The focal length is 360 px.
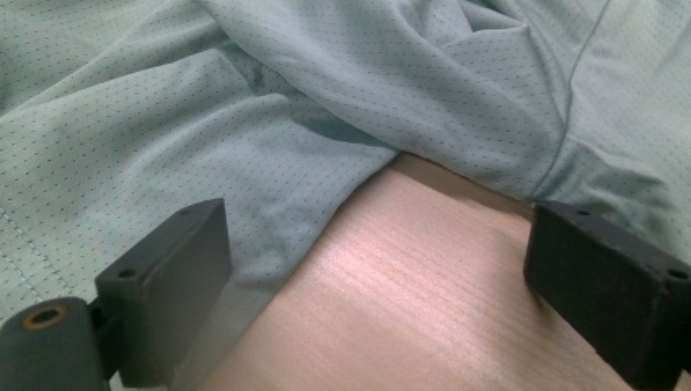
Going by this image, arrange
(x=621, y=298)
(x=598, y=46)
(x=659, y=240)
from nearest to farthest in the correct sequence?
(x=621, y=298) < (x=659, y=240) < (x=598, y=46)

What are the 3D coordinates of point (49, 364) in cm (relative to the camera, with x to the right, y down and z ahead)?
(-3.5, 2.0, 4.2)

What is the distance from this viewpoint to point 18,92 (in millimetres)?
134

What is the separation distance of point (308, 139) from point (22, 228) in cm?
8.2

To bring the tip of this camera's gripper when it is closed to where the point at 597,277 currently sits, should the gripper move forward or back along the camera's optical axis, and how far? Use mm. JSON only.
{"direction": "back", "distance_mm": 44}

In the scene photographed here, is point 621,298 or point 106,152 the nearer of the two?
point 621,298

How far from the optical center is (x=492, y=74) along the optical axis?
0.125 m

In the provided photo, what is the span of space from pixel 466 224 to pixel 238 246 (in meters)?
0.073

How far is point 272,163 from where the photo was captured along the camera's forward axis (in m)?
0.116

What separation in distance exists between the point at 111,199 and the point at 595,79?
170 mm

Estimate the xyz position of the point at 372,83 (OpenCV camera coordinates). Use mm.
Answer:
(10, -39, 125)

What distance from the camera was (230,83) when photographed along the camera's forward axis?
13.4 centimetres

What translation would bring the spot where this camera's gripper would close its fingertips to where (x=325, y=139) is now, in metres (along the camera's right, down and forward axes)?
(-0.015, -0.025, 0.002)

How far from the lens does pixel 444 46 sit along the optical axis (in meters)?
0.131

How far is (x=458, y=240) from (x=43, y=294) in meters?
0.116

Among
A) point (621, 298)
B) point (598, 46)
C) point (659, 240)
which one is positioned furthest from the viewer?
point (598, 46)

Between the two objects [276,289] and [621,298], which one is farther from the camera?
[276,289]

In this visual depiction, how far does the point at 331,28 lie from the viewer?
0.447ft

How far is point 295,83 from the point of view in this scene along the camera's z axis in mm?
122

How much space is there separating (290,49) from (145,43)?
0.058 m

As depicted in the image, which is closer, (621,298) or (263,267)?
(621,298)

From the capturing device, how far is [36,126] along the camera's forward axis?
0.116 m

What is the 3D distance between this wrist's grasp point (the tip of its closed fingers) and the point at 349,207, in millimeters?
11

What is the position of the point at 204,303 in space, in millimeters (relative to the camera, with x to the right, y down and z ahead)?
(-30, 23, 75)

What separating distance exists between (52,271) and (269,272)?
54 mm

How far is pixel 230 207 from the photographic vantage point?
103 mm

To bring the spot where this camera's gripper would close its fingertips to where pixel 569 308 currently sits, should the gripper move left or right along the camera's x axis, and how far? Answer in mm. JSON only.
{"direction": "right", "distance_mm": 40}
